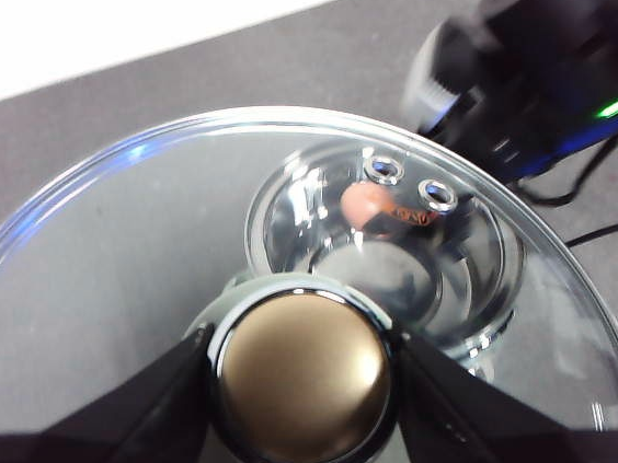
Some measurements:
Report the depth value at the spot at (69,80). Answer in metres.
about 0.776 m
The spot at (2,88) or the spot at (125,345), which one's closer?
the spot at (125,345)
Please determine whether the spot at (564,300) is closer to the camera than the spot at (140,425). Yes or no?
no
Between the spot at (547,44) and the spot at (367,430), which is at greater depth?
the spot at (547,44)
